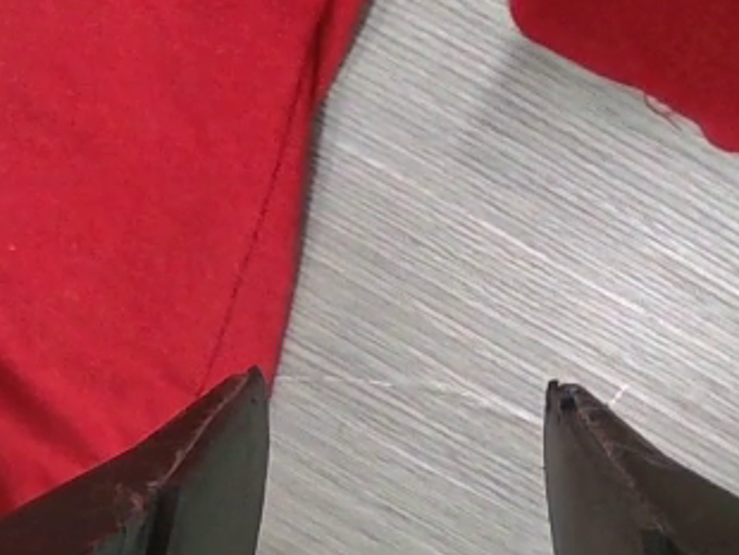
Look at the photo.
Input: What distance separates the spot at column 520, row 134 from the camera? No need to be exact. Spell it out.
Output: Twenty centimetres
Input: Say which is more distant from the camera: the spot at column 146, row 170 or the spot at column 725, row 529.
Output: The spot at column 146, row 170
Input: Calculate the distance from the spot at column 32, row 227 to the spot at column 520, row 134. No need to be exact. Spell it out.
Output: Fifteen centimetres
